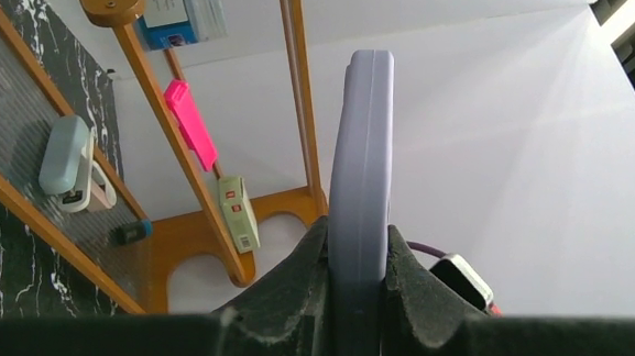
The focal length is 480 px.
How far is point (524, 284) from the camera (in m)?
0.800
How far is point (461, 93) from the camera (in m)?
0.901
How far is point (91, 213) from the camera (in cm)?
56.5
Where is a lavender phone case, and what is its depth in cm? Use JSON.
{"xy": [360, 162], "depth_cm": 10.6}
